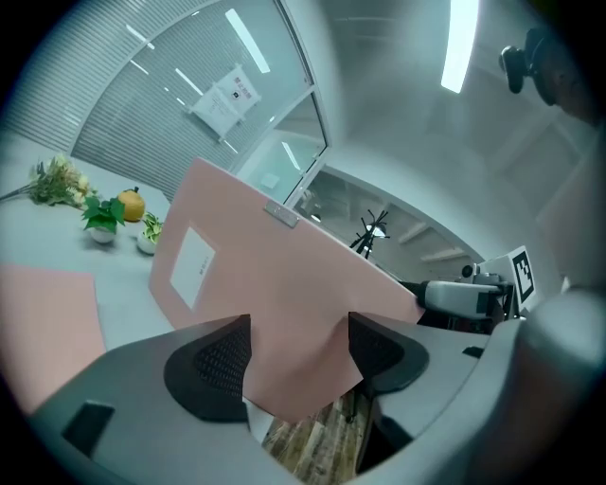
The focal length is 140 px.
<question>I'd like to know how much farther pixel (322, 201) is than the white label at (194, 265) from where the camera is. Use cm. Roughly is fine. Don't use digits.</question>
<answer>Four hundred forty-seven centimetres</answer>
<question>I'd like to know how much farther pixel (402, 256) is than pixel (401, 192) from where the camera is. Use cm. Roughly is fine. Don't use digits.</question>
<answer>Two hundred sixteen centimetres</answer>
<question>I'd like to know how much farther pixel (319, 132) is than pixel (299, 310) from where the camera is. Use cm. Roughly is fine. Don't use digits.</question>
<answer>One hundred fifty-eight centimetres</answer>
<question>Between pixel (303, 121) and pixel (296, 165), which is nearer the lens?</question>
<answer>Pixel (303, 121)</answer>
